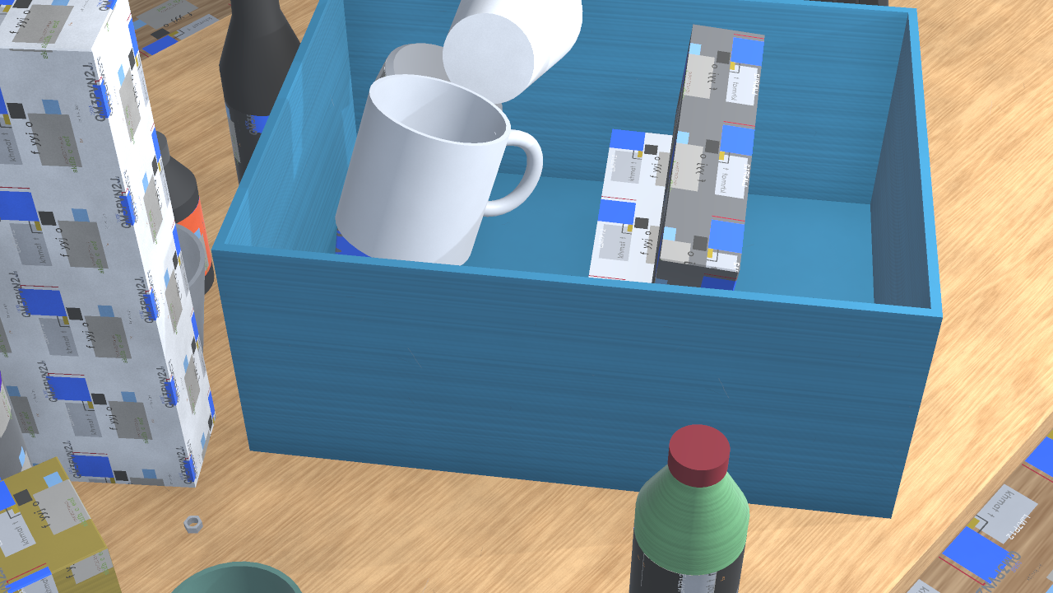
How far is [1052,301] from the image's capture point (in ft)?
3.49

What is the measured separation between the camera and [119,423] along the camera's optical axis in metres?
0.91

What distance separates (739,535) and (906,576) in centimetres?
17.9

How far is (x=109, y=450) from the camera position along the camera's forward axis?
0.92 metres

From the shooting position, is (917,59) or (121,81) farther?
(917,59)

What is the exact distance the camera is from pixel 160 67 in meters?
1.27

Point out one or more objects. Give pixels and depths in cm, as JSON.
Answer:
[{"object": "box", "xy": [710, 161], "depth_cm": 89.3}, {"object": "cup", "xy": [508, 44], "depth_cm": 94.8}]

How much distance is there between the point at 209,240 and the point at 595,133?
0.962 feet

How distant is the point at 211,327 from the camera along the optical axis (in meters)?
1.05

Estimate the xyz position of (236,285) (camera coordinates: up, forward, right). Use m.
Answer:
(0.006, 0.866, -0.164)

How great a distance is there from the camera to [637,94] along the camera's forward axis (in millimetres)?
1097

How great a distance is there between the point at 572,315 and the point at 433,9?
12.69 inches

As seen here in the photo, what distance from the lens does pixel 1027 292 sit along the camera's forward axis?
107.0cm

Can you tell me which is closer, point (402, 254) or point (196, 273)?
point (402, 254)

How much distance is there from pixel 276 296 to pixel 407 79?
0.16 m

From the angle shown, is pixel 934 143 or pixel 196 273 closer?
pixel 196 273

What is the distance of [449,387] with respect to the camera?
900mm

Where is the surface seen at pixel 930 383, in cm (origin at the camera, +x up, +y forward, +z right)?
(-5.7, 100.7, 26.7)
